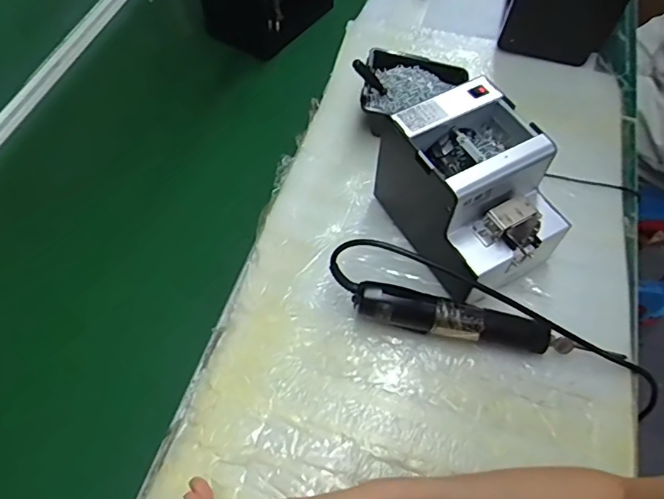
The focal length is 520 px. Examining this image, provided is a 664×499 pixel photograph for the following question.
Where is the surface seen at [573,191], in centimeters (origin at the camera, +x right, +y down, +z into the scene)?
(30.3, -7.3, 65.1)

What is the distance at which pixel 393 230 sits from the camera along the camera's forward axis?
2.074 feet

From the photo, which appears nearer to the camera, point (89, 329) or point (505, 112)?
point (505, 112)

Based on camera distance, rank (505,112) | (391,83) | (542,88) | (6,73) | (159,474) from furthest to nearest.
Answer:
(6,73), (542,88), (391,83), (505,112), (159,474)

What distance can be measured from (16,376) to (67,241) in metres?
0.19

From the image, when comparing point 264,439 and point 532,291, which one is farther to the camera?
point 532,291

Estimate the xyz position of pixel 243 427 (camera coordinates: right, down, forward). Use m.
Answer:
(-0.086, 0.174, 0.506)

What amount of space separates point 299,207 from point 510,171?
258 mm

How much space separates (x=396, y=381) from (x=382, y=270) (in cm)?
13.2

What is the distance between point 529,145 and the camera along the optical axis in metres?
0.51

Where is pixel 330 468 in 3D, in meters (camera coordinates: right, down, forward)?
(-0.002, 0.206, 0.487)

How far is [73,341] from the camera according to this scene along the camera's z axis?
0.74 m

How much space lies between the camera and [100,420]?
739 mm

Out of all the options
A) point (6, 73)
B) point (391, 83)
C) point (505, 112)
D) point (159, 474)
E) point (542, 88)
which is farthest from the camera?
point (6, 73)

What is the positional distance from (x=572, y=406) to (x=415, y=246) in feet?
0.76

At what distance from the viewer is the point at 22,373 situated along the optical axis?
0.71 metres

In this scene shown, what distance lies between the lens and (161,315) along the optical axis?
0.77 meters

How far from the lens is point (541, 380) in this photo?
529mm

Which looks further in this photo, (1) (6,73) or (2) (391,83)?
(1) (6,73)

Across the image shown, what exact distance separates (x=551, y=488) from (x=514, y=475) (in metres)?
0.03

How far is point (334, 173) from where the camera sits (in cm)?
68.1

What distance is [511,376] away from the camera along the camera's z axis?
1.751ft

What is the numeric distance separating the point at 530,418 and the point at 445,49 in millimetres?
574
